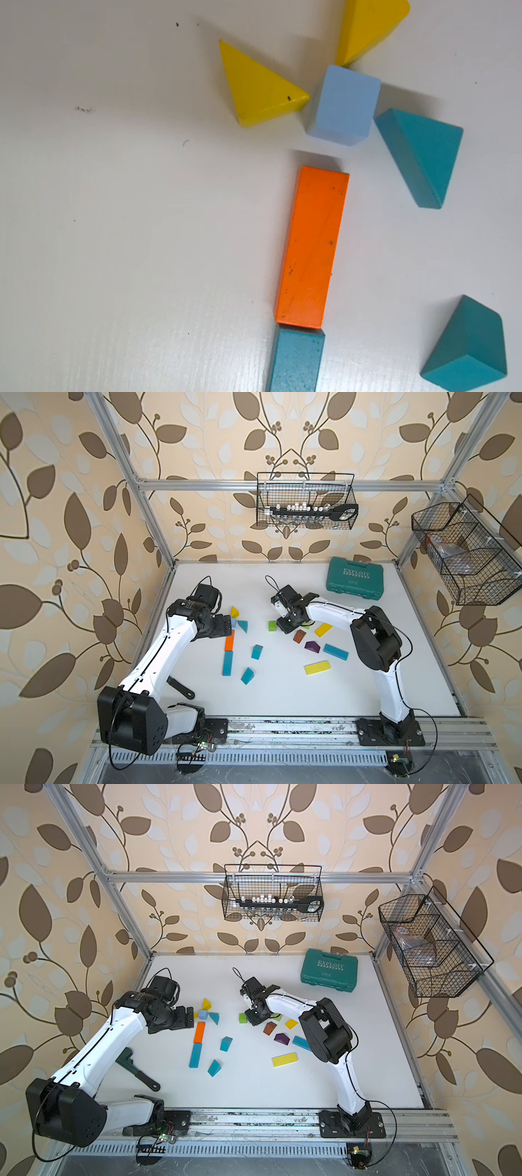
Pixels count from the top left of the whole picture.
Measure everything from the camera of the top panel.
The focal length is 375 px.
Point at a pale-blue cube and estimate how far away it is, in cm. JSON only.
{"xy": [344, 104], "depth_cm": 19.7}
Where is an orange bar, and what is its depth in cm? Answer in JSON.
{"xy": [312, 246], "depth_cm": 22.2}
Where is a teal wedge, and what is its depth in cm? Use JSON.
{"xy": [423, 156], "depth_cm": 20.2}
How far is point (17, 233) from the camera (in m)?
0.231
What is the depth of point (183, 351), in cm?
24.3
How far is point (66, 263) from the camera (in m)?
0.234
